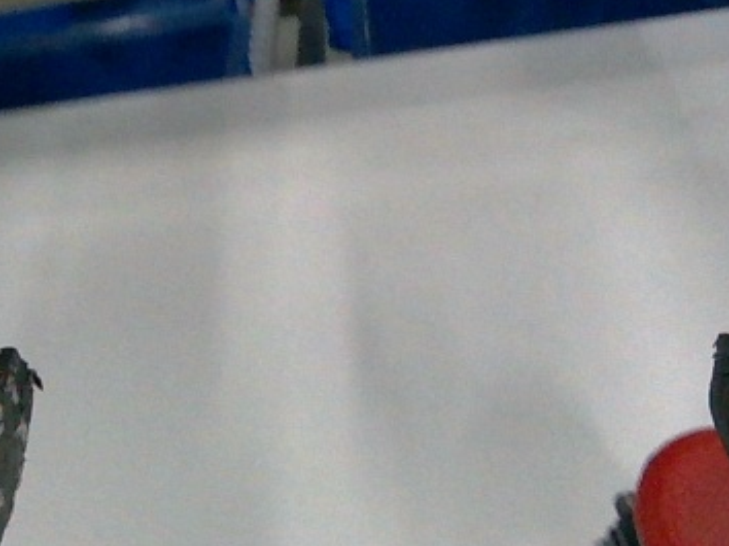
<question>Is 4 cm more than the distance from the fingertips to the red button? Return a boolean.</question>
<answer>False</answer>
